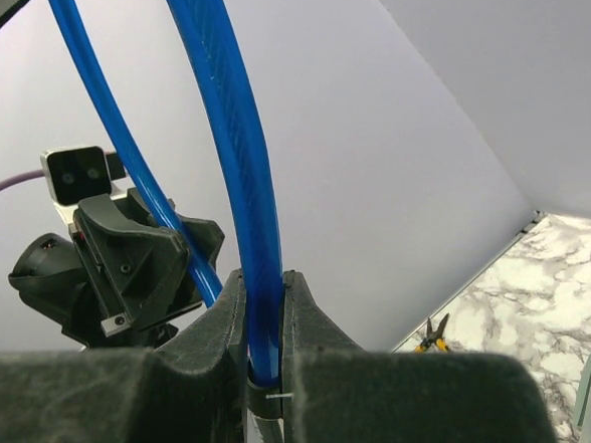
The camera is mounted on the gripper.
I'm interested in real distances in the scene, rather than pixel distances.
Please determine how far apart pixel (186, 74) and pixel (542, 5) are. A rough figure will do. Tell me briefly. 21 inches
Compute the norm of the vector from pixel (361, 8) to pixel (248, 34). A rough figure will do. Tell me briefly. I get 8 inches.
Report the depth value at pixel (513, 270). A rough figure will do. Tell me briefly. Somewhere near 30 inches.
As seen in the photo, which lies farther from the camera: pixel (248, 132) or pixel (361, 8)? Tell me briefly. I think pixel (361, 8).
Say which is more distant from the camera: pixel (542, 5) or pixel (460, 313). Tell me briefly. Pixel (460, 313) is deeper.
